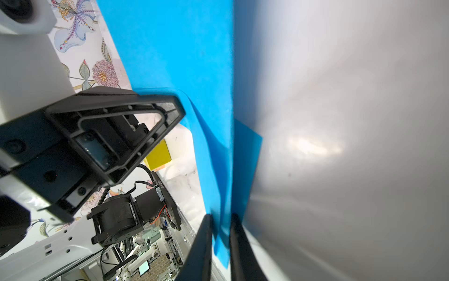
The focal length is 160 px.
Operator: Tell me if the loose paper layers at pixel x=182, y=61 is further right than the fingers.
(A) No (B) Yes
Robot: A
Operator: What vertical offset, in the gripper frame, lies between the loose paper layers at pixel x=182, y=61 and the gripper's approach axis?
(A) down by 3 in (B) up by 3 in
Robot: B
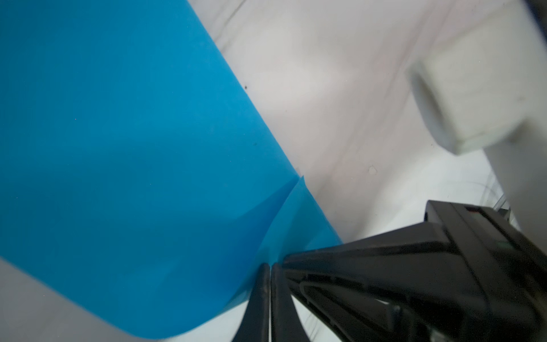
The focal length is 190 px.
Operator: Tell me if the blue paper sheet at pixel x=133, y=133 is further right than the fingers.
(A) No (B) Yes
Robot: A
